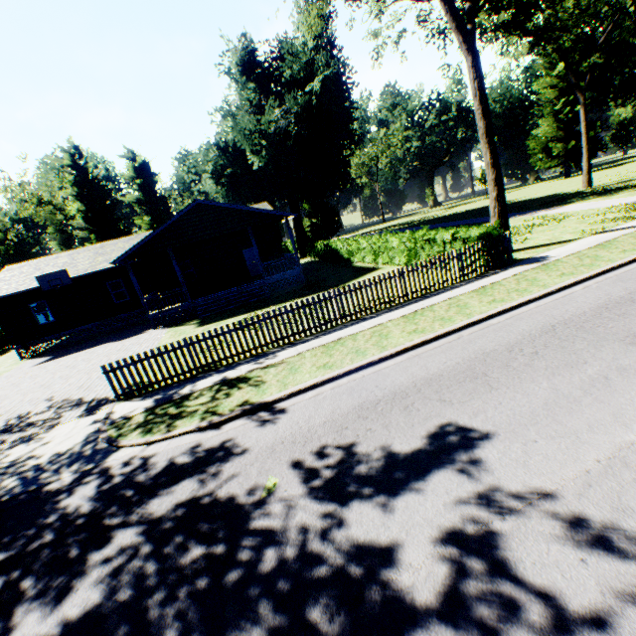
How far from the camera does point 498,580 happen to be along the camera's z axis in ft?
9.53

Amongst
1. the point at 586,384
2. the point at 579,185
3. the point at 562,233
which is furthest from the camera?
the point at 579,185

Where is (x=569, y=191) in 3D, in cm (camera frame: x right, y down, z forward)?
(2646, -1331, 3341)

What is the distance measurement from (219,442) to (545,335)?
718cm

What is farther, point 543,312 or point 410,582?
point 543,312

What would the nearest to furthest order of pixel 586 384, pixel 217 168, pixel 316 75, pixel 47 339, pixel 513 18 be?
pixel 586 384
pixel 513 18
pixel 47 339
pixel 316 75
pixel 217 168

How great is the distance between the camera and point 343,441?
530 cm

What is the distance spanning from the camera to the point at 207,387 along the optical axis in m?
8.78

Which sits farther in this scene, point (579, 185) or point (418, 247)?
point (579, 185)

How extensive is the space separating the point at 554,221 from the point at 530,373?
18.3 metres

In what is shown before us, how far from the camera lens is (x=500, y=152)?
77.6m

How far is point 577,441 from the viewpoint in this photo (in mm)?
4094

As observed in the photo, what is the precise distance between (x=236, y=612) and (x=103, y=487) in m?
4.00

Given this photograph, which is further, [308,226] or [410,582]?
[308,226]

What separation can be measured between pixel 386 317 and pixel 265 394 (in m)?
4.87

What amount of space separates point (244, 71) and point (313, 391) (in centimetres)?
3664

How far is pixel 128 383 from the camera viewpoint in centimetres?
953

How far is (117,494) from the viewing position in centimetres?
551

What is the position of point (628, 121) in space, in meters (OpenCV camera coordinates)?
(61.31, -38.75, 62.78)

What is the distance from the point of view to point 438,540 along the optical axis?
3385 millimetres

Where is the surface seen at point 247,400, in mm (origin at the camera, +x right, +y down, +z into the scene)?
(-1621, 1919, 7355)

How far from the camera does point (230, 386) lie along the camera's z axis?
8430mm

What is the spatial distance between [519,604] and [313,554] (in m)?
1.99
